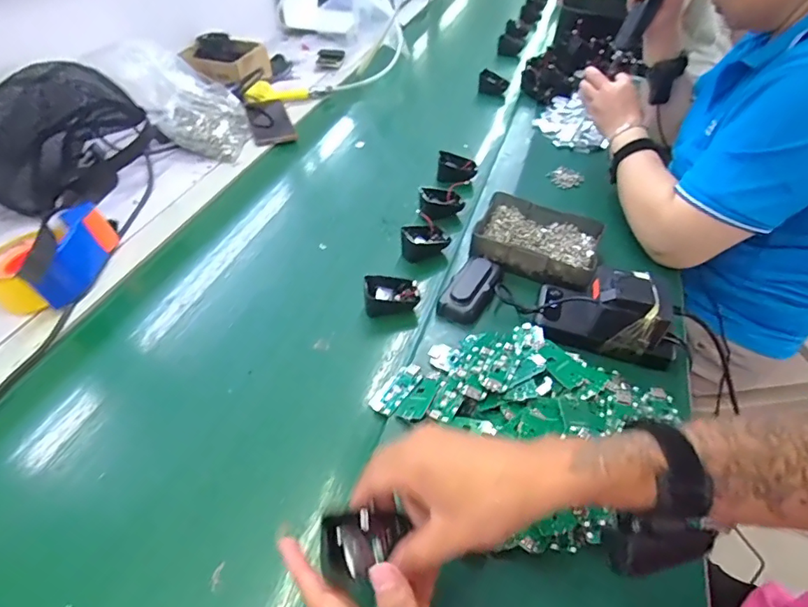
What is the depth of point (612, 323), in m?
0.501
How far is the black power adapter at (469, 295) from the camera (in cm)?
60.0
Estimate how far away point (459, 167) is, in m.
0.786
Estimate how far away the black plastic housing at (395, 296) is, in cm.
59.2
